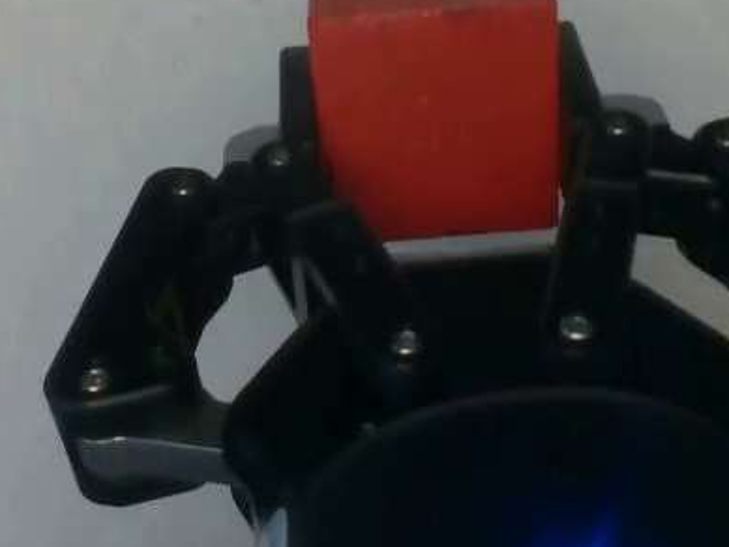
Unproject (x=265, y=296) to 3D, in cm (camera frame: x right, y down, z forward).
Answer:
(-4.1, 1.0, 46.7)

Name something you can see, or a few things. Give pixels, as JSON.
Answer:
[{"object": "cube", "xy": [439, 90]}]

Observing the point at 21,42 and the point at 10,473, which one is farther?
the point at 10,473

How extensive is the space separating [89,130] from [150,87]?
0.032 meters

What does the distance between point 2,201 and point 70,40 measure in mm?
76

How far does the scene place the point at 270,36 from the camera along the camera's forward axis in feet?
1.386

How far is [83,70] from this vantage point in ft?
1.424

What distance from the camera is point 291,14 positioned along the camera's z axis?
1.372 ft

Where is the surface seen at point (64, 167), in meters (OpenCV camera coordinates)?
(-0.121, -0.043, 0.452)

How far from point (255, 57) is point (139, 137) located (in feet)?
0.190

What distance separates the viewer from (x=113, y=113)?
44.0 centimetres

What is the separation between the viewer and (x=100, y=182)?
1.486 feet

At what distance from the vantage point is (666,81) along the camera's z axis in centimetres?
41.8

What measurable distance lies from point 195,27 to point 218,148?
48 mm

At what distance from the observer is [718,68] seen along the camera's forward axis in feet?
1.360

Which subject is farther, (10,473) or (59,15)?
(10,473)

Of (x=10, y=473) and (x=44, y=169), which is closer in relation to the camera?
(x=44, y=169)

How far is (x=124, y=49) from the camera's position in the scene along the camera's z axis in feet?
1.408
